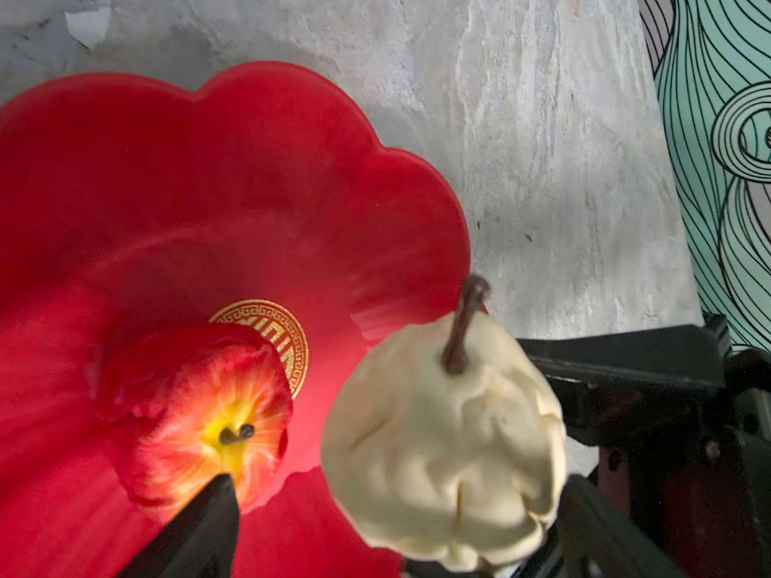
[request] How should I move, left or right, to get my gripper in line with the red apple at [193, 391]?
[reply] Left.
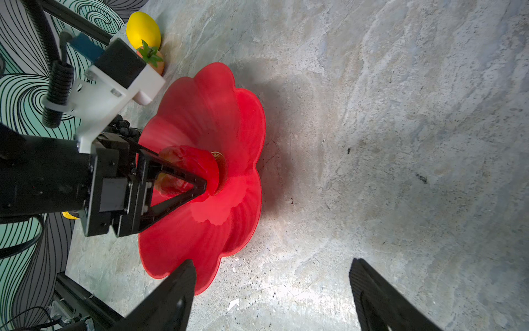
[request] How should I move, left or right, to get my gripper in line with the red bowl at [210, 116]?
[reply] Left.
